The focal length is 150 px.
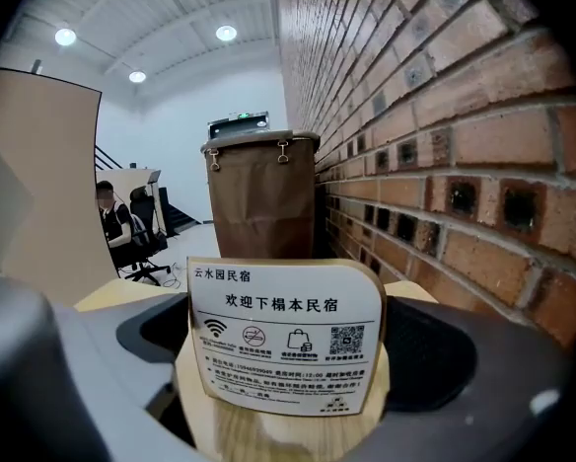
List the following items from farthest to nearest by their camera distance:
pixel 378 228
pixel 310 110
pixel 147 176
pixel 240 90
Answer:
1. pixel 240 90
2. pixel 147 176
3. pixel 310 110
4. pixel 378 228

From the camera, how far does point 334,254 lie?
0.67 m

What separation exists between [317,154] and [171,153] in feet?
16.72

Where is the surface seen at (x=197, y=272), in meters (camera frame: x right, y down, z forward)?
(-0.056, 0.026, 0.082)

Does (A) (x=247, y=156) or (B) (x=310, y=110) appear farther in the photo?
(B) (x=310, y=110)

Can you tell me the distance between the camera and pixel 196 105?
3.21 metres

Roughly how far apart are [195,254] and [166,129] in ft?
14.55

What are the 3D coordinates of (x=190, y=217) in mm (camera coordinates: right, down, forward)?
(-3112, -410, 4227)

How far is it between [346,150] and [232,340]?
0.52 meters

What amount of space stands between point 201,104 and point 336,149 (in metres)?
5.24

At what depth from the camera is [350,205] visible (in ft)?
1.49

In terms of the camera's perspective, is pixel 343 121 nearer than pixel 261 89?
Yes

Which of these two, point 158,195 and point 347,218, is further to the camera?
point 158,195

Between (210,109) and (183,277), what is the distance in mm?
4672

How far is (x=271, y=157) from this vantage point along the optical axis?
0.43 metres

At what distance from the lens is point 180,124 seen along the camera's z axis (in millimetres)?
3331

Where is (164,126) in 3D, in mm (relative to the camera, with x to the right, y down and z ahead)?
(-3946, -3308, 3245)

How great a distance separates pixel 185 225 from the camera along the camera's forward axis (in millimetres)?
4020

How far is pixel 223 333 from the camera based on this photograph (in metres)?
0.07

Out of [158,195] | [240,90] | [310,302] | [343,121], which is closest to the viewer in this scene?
[310,302]

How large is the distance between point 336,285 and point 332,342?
31mm

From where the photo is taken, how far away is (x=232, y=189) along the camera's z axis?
0.46 meters

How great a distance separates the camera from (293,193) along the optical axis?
1.507 feet
